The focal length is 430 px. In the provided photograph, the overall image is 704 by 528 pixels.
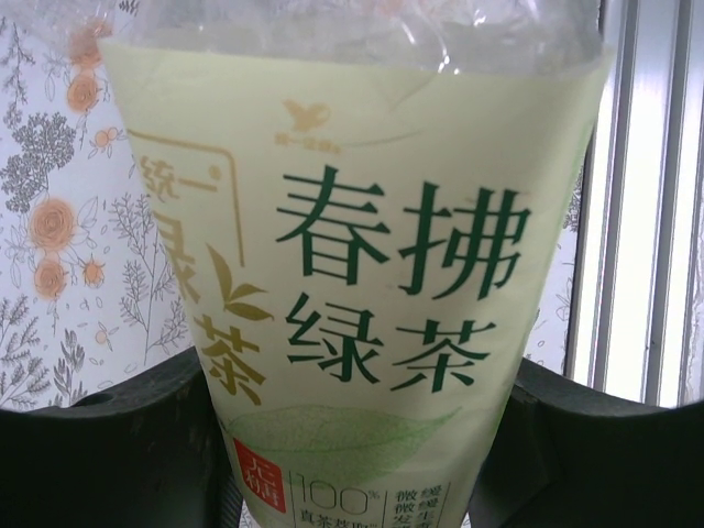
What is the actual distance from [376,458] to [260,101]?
0.055 m

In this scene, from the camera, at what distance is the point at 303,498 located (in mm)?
78

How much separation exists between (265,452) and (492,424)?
0.040 m

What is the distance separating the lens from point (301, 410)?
0.213ft

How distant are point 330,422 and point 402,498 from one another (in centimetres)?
2.3

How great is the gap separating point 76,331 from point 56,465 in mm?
321

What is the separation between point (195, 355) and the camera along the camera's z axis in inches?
3.93

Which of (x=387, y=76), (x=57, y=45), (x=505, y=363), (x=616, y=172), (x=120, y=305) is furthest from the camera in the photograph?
(x=57, y=45)

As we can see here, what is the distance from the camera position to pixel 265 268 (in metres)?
0.054

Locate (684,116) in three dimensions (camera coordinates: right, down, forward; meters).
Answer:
(0.206, -0.091, 0.261)

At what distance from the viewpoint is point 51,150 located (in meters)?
0.338

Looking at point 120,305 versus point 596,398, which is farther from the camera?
point 120,305

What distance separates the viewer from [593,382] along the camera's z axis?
0.260 m

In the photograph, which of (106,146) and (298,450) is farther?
(106,146)

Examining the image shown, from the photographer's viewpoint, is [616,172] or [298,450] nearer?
[298,450]

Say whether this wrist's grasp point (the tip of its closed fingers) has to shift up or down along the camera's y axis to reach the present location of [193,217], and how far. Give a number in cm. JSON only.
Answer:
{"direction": "up", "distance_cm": 2.5}

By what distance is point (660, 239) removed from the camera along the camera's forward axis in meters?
0.259

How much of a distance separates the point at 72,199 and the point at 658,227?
1.347 feet

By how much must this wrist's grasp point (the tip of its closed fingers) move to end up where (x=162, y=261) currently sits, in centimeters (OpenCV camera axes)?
(-13.7, -2.1, 16.5)

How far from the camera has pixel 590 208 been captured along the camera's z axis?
0.875 feet

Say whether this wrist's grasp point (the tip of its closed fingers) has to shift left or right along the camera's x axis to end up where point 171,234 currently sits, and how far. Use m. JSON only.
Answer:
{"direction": "left", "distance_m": 0.026}

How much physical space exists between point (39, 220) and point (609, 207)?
1.350 ft

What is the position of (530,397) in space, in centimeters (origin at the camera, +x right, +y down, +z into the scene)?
(3.2, 2.3, 7.4)

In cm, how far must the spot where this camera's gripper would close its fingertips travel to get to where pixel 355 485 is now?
7.9

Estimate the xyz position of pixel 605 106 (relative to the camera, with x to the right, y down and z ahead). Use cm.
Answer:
(16.3, -10.0, 26.9)

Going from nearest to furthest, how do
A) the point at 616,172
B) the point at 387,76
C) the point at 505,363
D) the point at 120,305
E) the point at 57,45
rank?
the point at 387,76, the point at 505,363, the point at 616,172, the point at 120,305, the point at 57,45

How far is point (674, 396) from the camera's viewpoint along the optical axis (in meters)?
0.252
